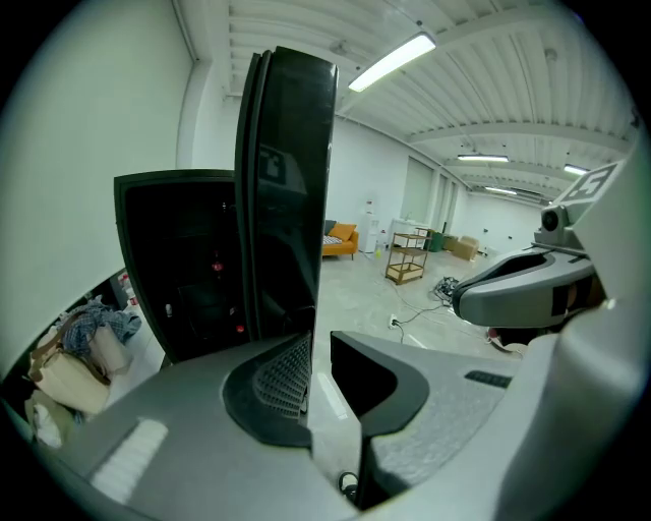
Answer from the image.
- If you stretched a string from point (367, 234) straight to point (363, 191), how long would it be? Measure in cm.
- 91.8 centimetres
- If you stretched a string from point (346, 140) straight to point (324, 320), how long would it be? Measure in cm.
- 308.0 centimetres
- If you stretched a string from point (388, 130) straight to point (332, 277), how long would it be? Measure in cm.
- 328.2 centimetres
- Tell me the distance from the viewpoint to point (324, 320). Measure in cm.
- 134.0 centimetres
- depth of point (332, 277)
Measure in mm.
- 2123 millimetres
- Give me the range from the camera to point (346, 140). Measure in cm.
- 253.2 centimetres
